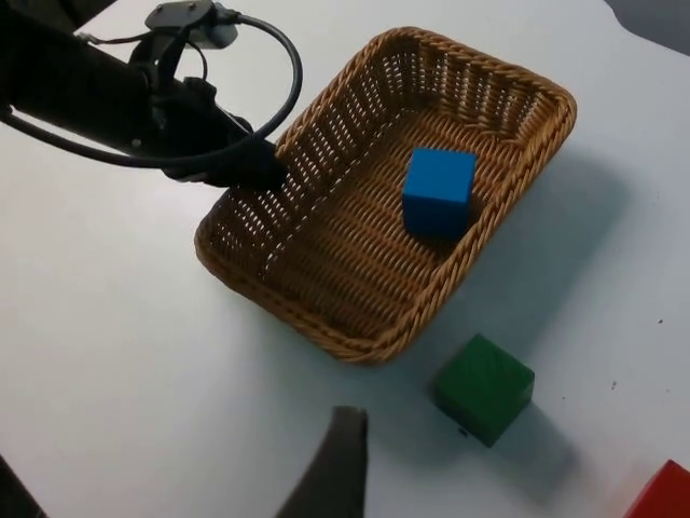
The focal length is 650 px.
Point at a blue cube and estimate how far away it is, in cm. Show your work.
Location: (439, 191)
Opposite edges: (432, 236), (442, 150)
Apparent span = √((442 − 432)² + (236 − 150)²) = 87 px
Actual span ≈ 7.1 cm
Distance = focal length × actual span ÷ apparent span = 650 × 7.1 ÷ 87 = 53.0 cm
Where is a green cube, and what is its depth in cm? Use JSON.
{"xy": [485, 390], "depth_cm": 43.8}
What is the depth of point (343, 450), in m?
0.098
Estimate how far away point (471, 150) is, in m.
0.600
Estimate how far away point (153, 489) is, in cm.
49.1
